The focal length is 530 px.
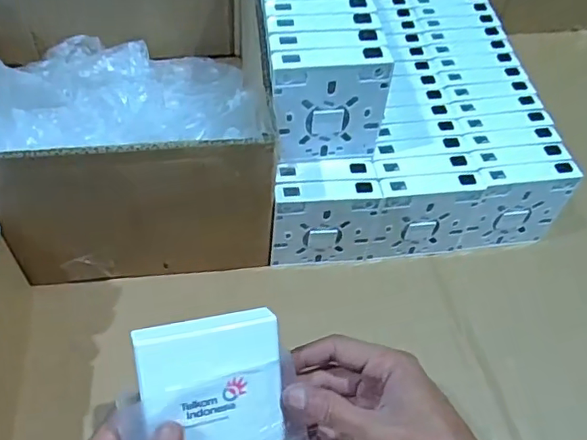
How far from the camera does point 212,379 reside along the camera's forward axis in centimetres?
30.5

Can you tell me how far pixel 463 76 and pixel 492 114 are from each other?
5.7 cm

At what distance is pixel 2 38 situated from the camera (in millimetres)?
607

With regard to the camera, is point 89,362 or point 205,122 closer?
point 89,362

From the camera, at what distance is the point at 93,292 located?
45.3 centimetres

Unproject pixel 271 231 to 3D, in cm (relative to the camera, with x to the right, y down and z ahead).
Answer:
(-1.9, 1.1, 44.6)

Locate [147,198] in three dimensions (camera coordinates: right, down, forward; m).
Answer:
(-0.106, -0.015, 0.387)

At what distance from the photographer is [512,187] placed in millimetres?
459

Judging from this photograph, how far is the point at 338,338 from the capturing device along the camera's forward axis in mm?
354

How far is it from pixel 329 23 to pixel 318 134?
3.16 inches

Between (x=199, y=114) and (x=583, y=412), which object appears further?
(x=199, y=114)

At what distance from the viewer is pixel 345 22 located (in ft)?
1.385

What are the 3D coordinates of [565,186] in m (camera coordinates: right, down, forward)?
(0.227, -0.026, 0.467)

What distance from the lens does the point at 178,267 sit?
461 mm

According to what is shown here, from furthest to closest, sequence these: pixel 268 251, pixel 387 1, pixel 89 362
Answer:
pixel 387 1 > pixel 268 251 > pixel 89 362

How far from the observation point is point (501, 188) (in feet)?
1.493

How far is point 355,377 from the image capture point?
0.356 metres

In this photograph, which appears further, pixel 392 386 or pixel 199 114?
pixel 199 114

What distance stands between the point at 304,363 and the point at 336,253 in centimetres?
15.1

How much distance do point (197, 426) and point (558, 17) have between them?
2.351 feet

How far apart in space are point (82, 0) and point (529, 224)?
51.5cm

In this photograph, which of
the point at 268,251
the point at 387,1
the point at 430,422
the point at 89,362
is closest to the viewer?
the point at 430,422

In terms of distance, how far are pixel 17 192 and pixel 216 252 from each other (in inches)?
6.37
